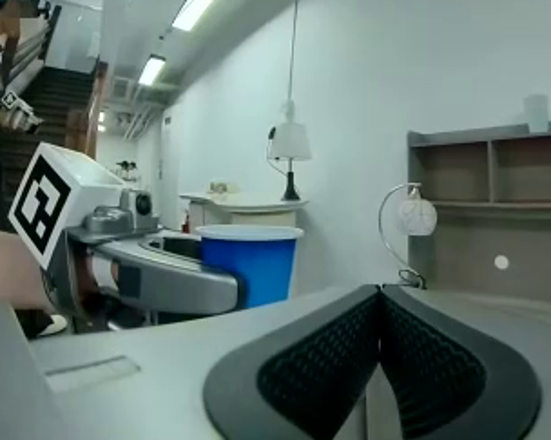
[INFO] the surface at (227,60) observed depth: 266.2 centimeters
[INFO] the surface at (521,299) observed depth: 69.0 centimeters
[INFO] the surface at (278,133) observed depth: 126.6 centimeters
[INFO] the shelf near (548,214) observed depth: 57.8 centimeters
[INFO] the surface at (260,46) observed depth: 207.7 centimeters
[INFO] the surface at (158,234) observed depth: 25.2 centimeters
